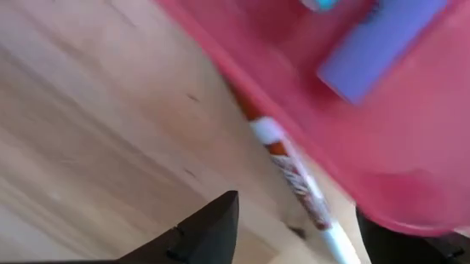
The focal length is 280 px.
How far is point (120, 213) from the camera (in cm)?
12.2
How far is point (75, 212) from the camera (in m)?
0.120
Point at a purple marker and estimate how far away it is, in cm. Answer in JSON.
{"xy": [375, 43], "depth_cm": 8.3}
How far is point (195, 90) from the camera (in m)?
0.105
